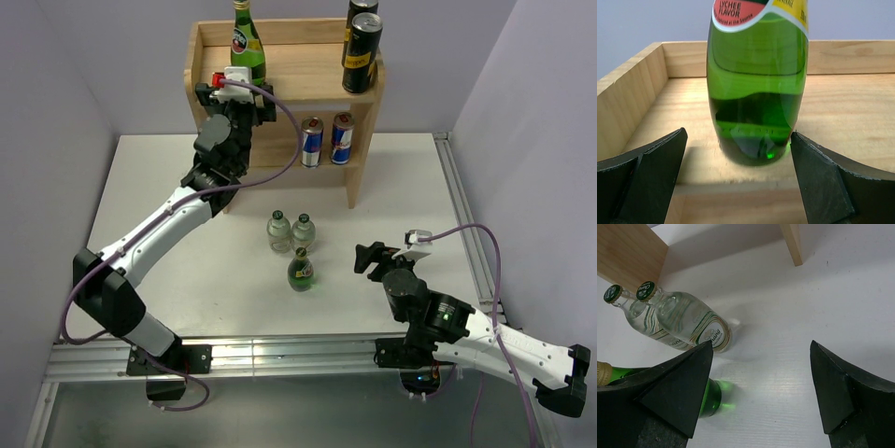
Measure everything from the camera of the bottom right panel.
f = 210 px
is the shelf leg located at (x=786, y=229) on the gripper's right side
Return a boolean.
True
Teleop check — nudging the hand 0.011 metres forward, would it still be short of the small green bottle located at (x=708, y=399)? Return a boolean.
True
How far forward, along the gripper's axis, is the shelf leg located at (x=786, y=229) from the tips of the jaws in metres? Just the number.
0.236
